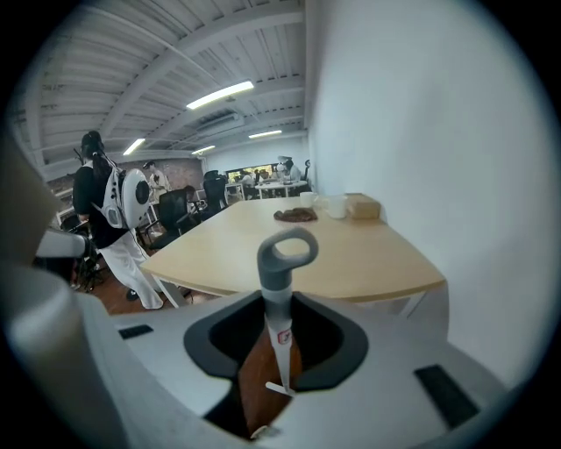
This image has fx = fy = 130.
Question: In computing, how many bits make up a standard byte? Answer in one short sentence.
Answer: A standard byte is made up of eight bits.

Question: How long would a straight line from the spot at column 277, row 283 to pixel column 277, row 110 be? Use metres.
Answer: About 5.09 m

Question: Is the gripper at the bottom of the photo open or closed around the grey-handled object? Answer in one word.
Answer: Closed

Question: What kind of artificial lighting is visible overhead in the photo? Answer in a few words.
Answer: Long, bright ceiling strip lights

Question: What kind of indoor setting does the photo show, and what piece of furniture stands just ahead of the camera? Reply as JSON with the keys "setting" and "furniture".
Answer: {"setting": "open-plan office or workspace", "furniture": "table"}

